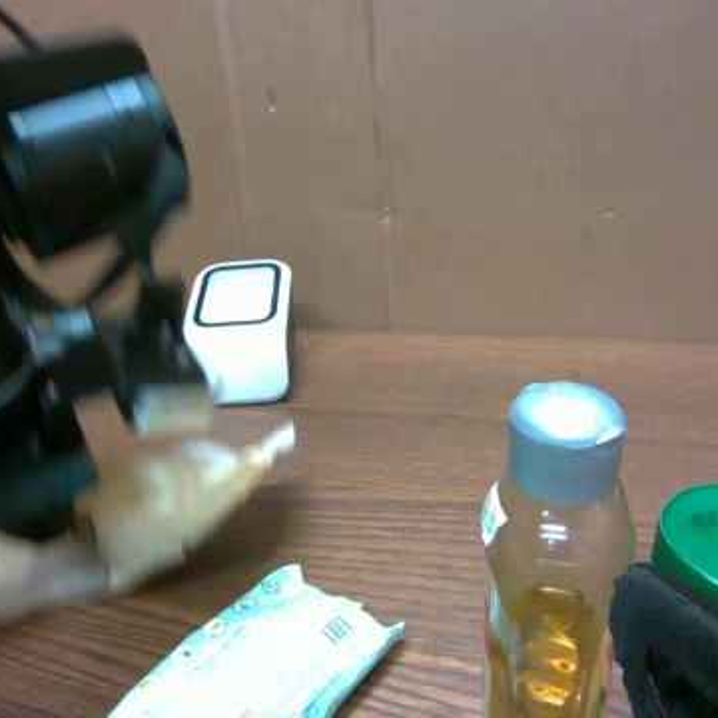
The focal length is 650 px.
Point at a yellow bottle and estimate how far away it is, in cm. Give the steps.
Location: (559, 537)
Edge pixels: (487, 550), (633, 550)
Span in pixels = 633 - 487 = 146 px
True span ≈ 4.1 cm
Distance from the camera = focal length × true span / span in pixels = 650 × 4.1 / 146 = 18.3 cm
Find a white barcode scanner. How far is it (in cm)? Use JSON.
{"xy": [240, 328], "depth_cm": 53.0}
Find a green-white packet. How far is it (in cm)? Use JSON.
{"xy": [276, 661], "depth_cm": 27.9}
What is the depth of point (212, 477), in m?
0.353
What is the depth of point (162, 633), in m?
0.329
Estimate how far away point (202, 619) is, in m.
0.334
